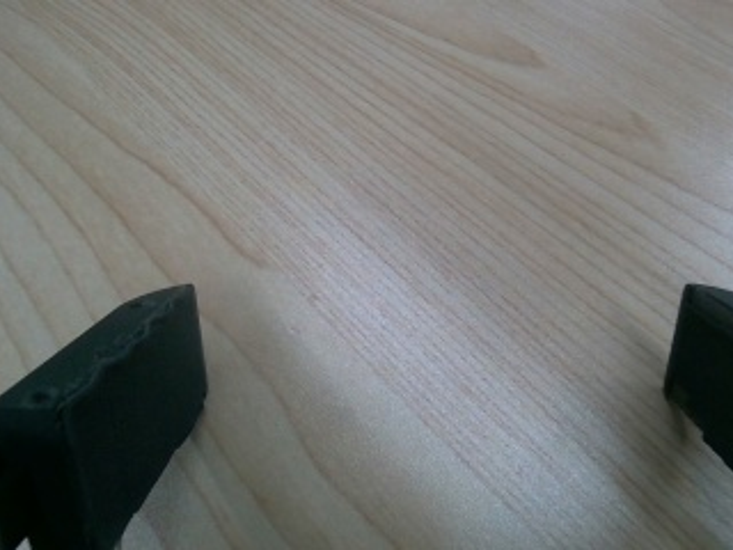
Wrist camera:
viewer distance to pixel (690, 452) ... 3.5 in.
pixel (493, 381) depth value ... 3.8 in.
point-to-point distance pixel (493, 381)–pixel (564, 79) ... 3.4 in.
pixel (706, 500) distance from viewpoint ... 3.3 in.
farther of pixel (674, 386) and pixel (406, 58) ... Pixel (406, 58).
